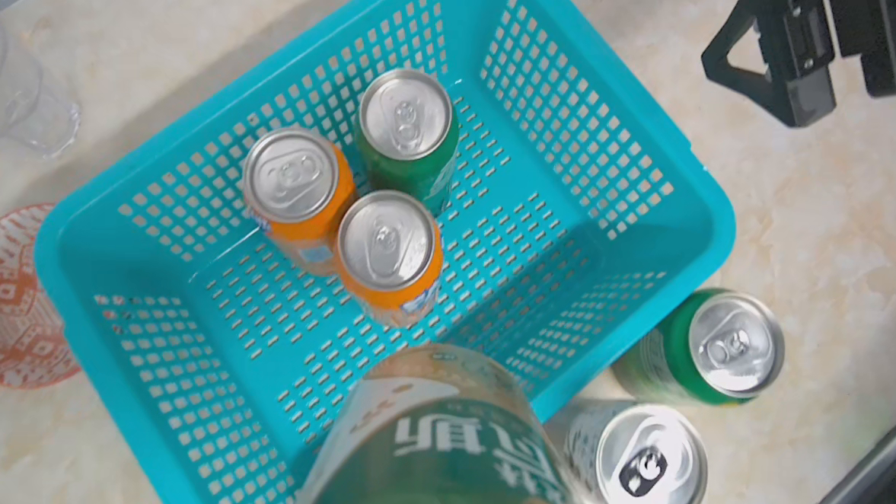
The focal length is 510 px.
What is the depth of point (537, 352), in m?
0.341
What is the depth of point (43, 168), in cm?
41.0
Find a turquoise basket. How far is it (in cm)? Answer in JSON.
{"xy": [222, 349], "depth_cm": 38.1}
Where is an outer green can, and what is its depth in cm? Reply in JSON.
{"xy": [709, 359], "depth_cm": 28.2}
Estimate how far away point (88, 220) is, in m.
0.306
